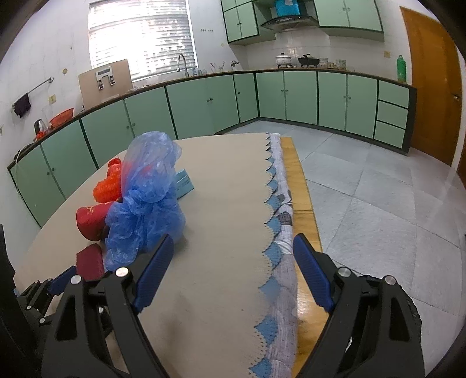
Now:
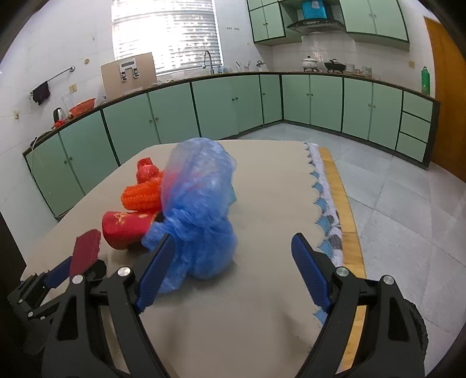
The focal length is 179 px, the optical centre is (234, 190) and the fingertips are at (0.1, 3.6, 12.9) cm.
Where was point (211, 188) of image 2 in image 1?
[156, 169]
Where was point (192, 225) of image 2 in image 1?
[142, 202]
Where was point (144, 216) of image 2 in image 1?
[109, 202]
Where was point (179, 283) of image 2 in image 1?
[134, 257]
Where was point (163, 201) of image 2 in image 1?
[122, 186]
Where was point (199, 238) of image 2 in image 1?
[148, 213]
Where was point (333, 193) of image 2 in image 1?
[288, 175]
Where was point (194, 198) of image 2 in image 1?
[144, 178]
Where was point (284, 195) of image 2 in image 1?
[238, 180]
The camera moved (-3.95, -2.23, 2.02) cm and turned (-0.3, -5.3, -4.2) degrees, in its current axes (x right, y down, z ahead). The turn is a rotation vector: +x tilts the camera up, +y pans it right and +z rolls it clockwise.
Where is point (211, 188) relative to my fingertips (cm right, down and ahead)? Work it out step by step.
In image 1: (156, 169)
Lens distortion: too large to triangulate
Estimated depth ~ 13.7 cm
Right of the camera = (x - centre x) * depth / focal length = (211 - 234) * 13.7 / 179 = -1.8 cm
Down from the camera = (y - centre y) * depth / focal length = (188 - 190) * 13.7 / 179 = -0.2 cm
Offset = (right, down, depth) - fingertips = (-1.8, -0.2, 13.7) - (0.1, 3.6, 12.9) = (-1.9, -3.8, 0.8) cm
Between the fingers? no
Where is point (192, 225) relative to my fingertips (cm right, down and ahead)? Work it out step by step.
In image 1: (142, 202)
Lens distortion: too large to triangulate
Estimated depth ~ 13.8 cm
Right of the camera = (x - centre x) * depth / focal length = (192 - 234) * 13.8 / 179 = -3.2 cm
Down from the camera = (y - centre y) * depth / focal length = (225 - 190) * 13.8 / 179 = 2.7 cm
Offset = (right, down, depth) - fingertips = (-3.2, 2.7, 13.8) - (0.1, 3.6, 12.9) = (-3.3, -0.9, 0.9) cm
Between the fingers? maybe
